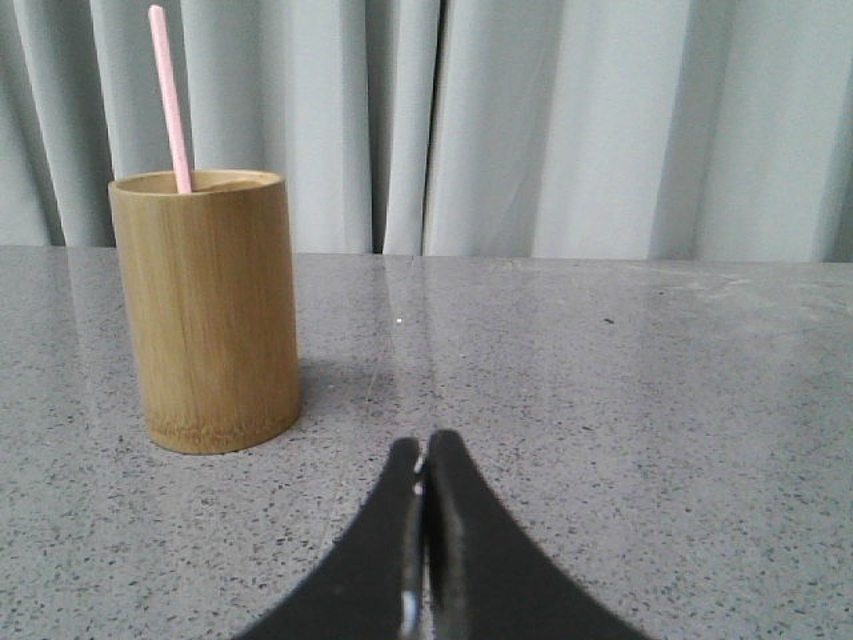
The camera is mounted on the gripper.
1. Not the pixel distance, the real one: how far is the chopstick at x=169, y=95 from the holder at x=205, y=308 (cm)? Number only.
12.3
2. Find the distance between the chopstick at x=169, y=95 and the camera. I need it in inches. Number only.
13.4
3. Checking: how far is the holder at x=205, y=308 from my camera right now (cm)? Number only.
29.8
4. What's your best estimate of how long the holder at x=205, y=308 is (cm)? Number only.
14.9
